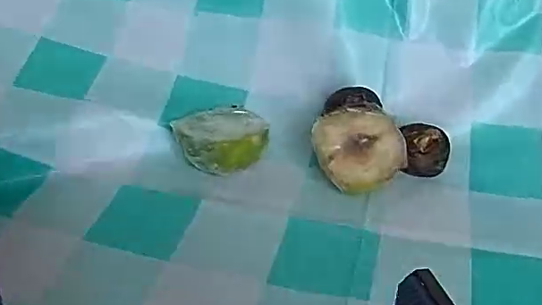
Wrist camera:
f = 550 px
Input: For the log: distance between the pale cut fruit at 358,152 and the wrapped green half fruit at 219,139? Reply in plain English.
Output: The distance of the pale cut fruit at 358,152 from the wrapped green half fruit at 219,139 is about 9.0 cm.
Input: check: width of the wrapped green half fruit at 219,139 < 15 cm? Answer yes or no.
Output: Yes.
